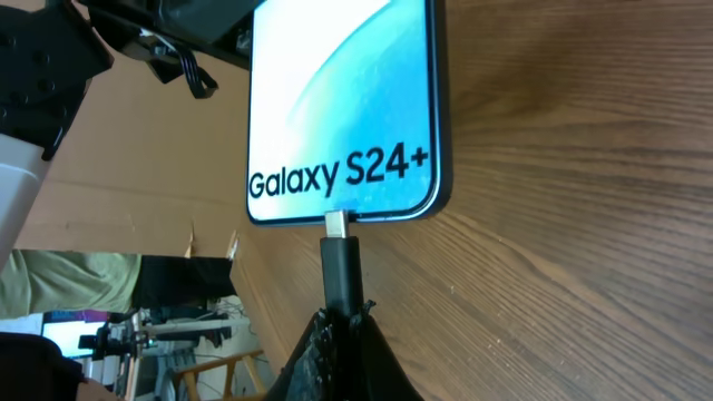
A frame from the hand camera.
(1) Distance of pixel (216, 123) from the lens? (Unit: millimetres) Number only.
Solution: 814
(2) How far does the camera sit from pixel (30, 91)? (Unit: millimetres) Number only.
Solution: 187
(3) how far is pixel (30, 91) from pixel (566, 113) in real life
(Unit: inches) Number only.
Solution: 14.1
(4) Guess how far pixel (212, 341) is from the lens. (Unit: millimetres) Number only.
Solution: 2927
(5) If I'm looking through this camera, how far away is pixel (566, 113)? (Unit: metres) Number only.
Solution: 0.293
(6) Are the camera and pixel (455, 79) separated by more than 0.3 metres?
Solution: Yes
